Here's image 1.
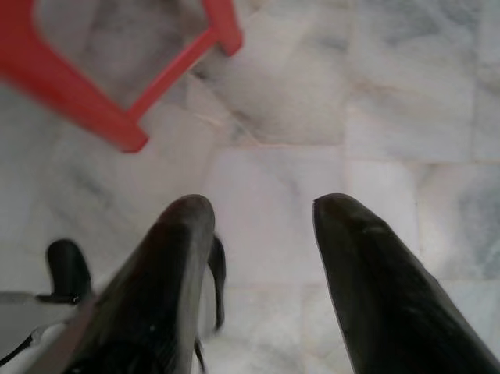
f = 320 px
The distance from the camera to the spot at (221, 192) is 658 mm.
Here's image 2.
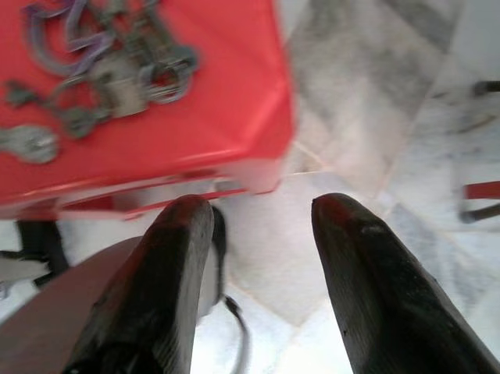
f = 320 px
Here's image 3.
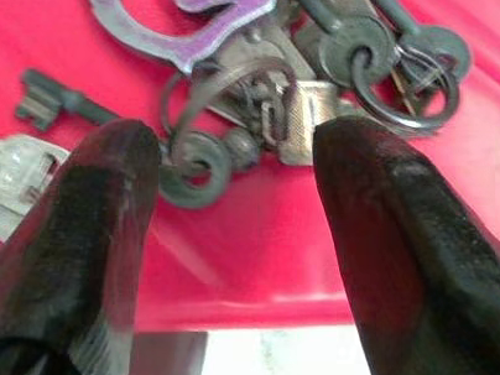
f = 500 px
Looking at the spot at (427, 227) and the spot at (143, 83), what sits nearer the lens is the spot at (427, 227).
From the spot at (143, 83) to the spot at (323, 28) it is 50 mm.
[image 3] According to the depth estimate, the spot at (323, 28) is 130 mm from the camera.
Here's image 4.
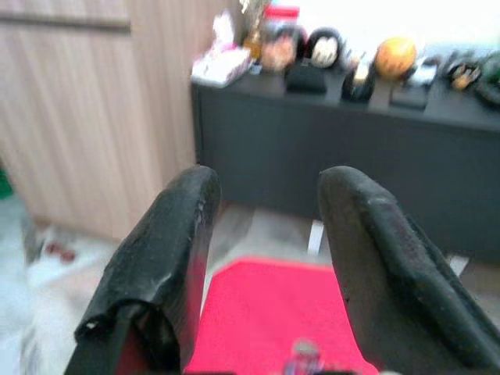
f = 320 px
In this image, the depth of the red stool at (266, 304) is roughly 408 mm.
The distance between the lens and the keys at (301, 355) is 350 mm.
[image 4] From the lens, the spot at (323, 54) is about 932 mm away.
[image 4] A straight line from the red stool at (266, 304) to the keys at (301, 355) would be 77 mm long.
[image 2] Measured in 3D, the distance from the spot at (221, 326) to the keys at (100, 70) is 582 mm.
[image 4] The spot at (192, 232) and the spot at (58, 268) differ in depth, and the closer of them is the spot at (192, 232).
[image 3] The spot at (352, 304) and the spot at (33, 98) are 90 mm apart.
